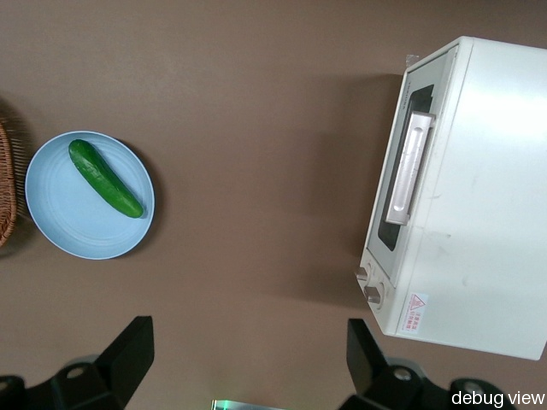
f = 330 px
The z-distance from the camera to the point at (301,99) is 56 cm.
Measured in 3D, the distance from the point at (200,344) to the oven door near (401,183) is 50 cm.
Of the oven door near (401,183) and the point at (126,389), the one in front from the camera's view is the point at (126,389).
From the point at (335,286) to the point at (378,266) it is 17 cm.
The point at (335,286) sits 62 cm from the camera.
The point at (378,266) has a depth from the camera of 47 cm.
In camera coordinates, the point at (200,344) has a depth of 65 cm.
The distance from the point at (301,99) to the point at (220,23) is 18 cm.
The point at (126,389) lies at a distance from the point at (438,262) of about 37 cm.
